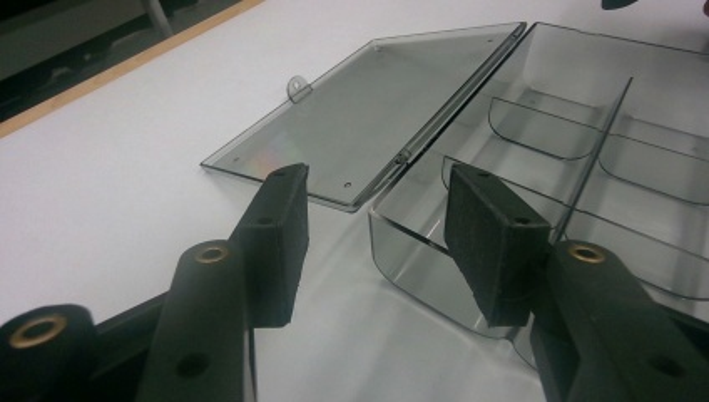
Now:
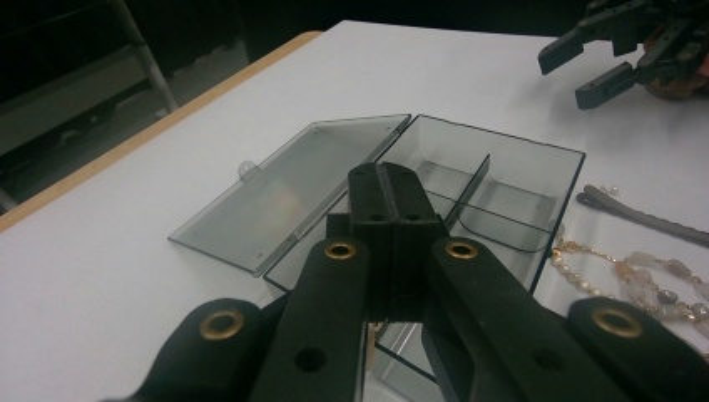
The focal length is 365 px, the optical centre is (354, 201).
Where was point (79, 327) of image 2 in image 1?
[89, 271]
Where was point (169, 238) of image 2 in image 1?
[203, 164]
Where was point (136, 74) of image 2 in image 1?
[132, 9]
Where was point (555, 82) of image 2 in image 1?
[674, 9]
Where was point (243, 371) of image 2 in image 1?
on the gripper
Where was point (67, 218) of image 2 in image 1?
[67, 136]
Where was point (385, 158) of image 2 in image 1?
[498, 75]
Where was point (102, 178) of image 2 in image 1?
[109, 92]
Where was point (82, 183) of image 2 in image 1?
[84, 97]
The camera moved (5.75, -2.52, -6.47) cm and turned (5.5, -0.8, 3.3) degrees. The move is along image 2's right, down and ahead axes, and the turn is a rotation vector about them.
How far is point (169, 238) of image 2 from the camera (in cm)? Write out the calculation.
In image 1: (203, 164)
Lens distortion: small
Without the rotation = (203, 164) rotated by (-5.5, 0.8, -3.3) degrees = (209, 208)
Parallax in x = 209 - 169 = 40 px
Pixels from centre = 209 - 354 = -145 px
Depth = (focal length * move right - pixels from centre * move ahead) / parallax = (365 * 5.75 - (-145) * (-6.47)) / 40 = (2098.75 - 938.15) / 40 = 1160.6 / 40 = 29.0 cm
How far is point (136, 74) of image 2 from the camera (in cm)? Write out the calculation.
In image 1: (132, 9)
Lens distortion: small
Without the rotation = (132, 9) rotated by (-5.5, 0.8, -3.3) degrees = (139, 65)
Parallax in y = 65 - 74 = -9 px, too small to triangulate
Depth by eye ≈ 176.4 cm
